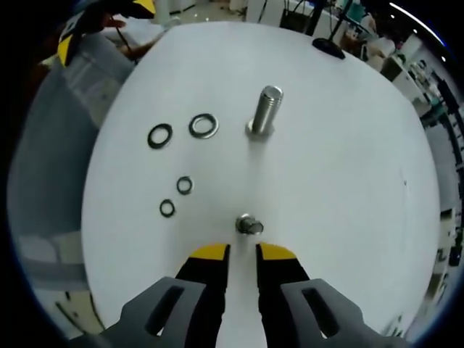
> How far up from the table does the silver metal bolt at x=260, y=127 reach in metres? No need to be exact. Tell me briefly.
As it sits, the silver metal bolt at x=260, y=127 is 0.07 m tall.
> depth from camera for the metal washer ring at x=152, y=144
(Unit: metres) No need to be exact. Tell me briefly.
The metal washer ring at x=152, y=144 has a depth from the camera of 0.16 m.
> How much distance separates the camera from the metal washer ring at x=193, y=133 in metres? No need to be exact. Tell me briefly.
From the lens, the metal washer ring at x=193, y=133 is about 0.17 m away.
